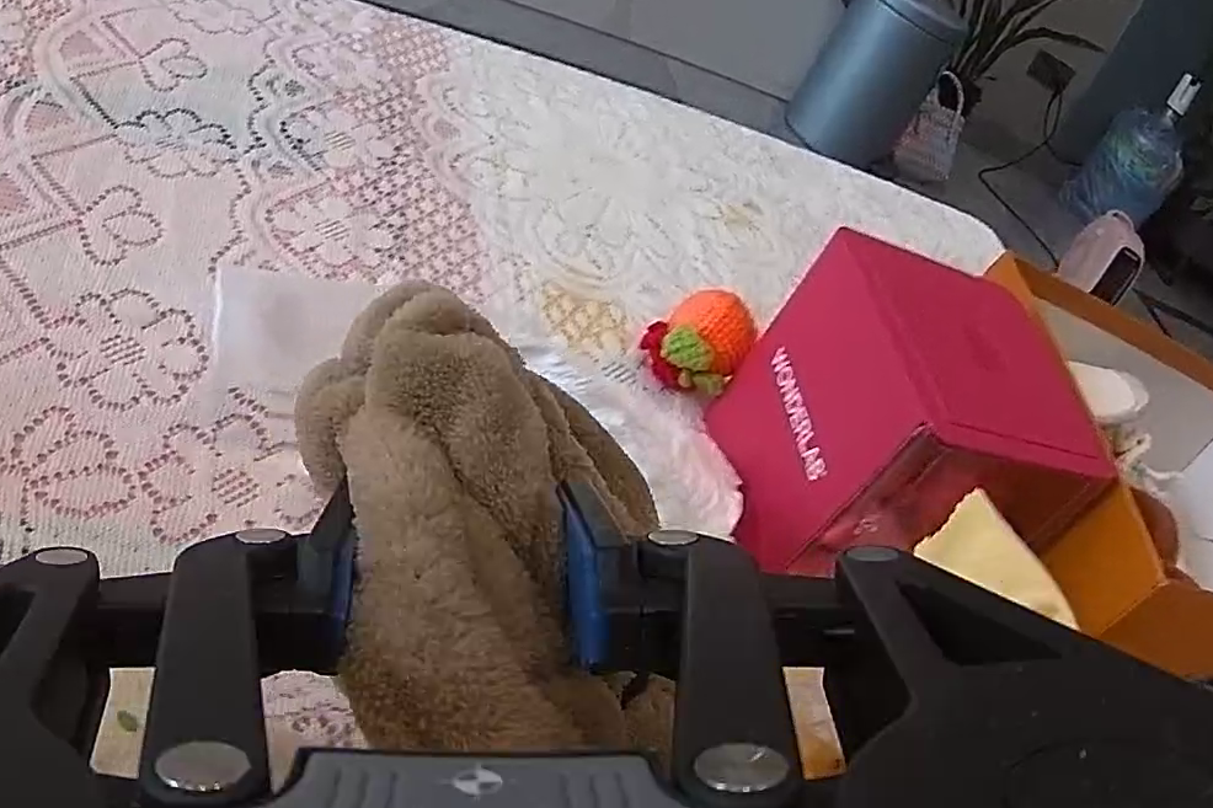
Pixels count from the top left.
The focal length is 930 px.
### Once the picture is given a quarter turn to the right, is the brown plush toy at x=459, y=504 positioned lower or higher than the small orange crochet toy at x=700, y=338?
Higher.

### If the image were rotated by 180 degrees, would the brown plush toy at x=459, y=504 lie to the left or right of the small orange crochet toy at x=700, y=338?
Right.

### Would the small orange crochet toy at x=700, y=338 need a longer hook than the brown plush toy at x=459, y=504 to pull it in to the camera?
Yes.

### Rebuilding this photo as paper cutout layers, should the small orange crochet toy at x=700, y=338 be placed behind the brown plush toy at x=459, y=504?
Yes.

